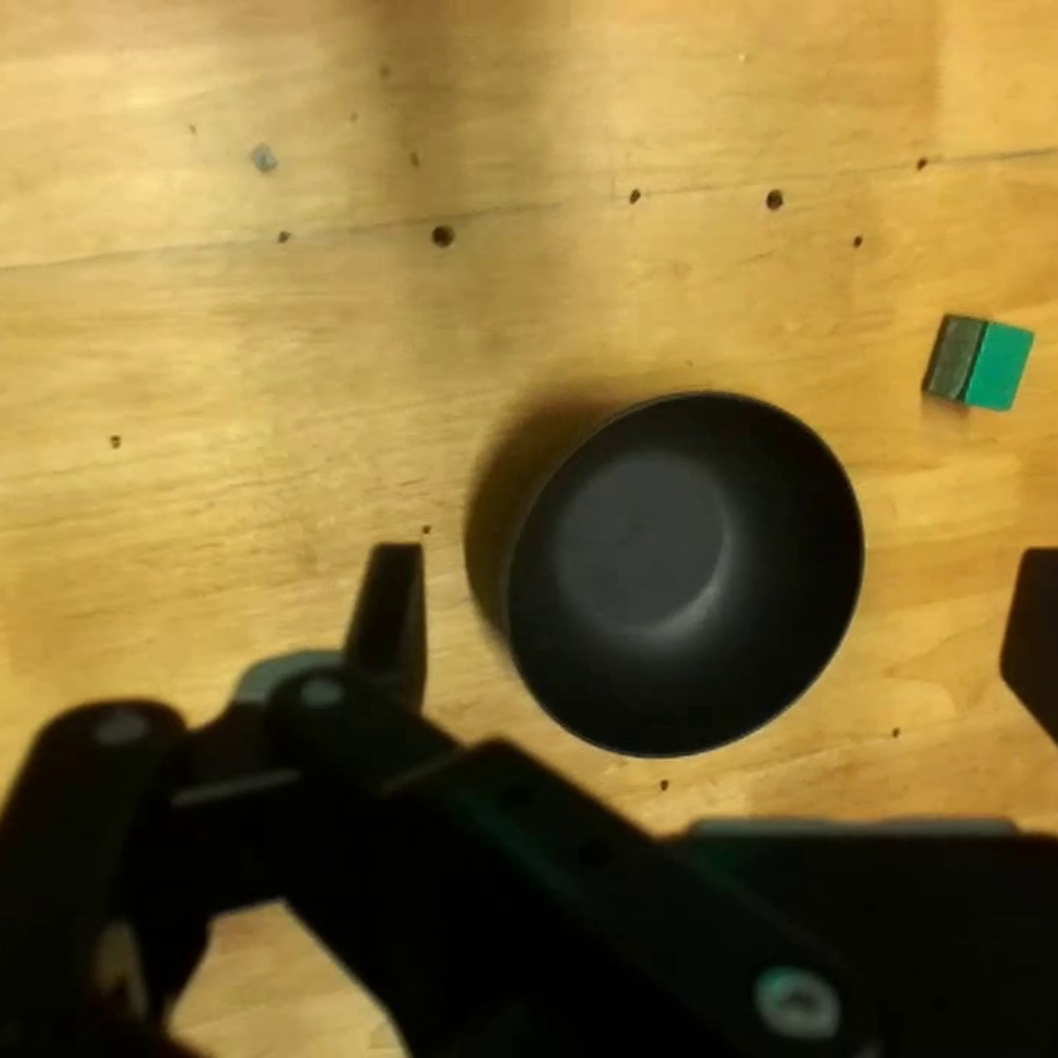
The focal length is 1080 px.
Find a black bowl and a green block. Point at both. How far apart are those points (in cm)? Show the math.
Black bowl: at (641, 550), depth ≈ 52.2 cm
Green block: at (979, 362), depth ≈ 51.9 cm
Difference across the image ≈ 18.6 cm
Depth difference = 52.2 − 51.9 = 0.3 cm
Straight-line distance = √(difference across the image² + depth difference²) = √(18.6² + 0.3²) = 18.6 cm
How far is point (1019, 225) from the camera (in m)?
0.530
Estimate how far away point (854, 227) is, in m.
0.510
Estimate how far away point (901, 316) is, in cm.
52.5
